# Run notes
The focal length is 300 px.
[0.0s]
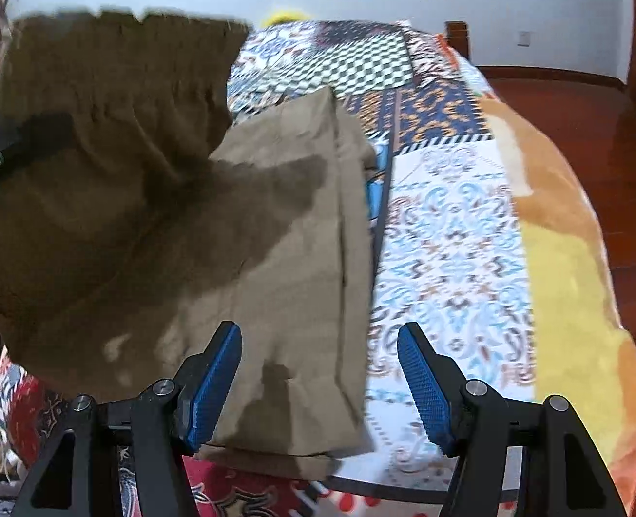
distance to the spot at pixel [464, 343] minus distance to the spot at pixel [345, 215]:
-0.069 meters
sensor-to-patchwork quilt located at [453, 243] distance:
0.188 meters
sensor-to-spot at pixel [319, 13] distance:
1.093 meters
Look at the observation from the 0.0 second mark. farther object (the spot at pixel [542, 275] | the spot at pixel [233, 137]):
the spot at pixel [233, 137]
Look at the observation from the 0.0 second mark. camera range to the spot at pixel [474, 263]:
0.173 meters
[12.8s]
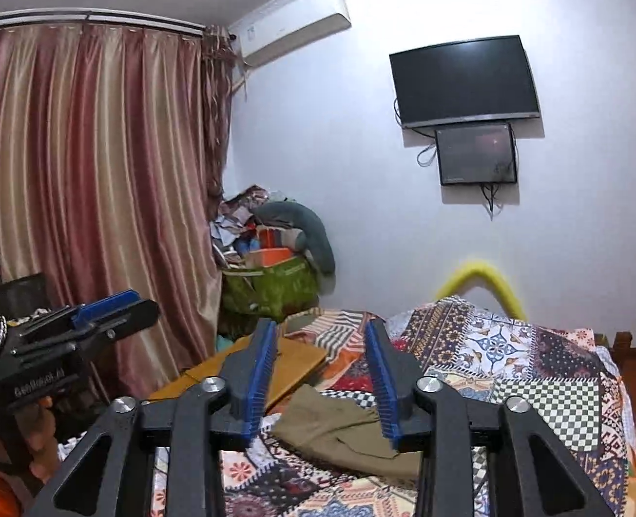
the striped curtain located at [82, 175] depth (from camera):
1.218 meters
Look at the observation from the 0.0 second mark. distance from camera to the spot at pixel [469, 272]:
0.171 meters
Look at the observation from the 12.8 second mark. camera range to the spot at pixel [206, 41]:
1.803 meters
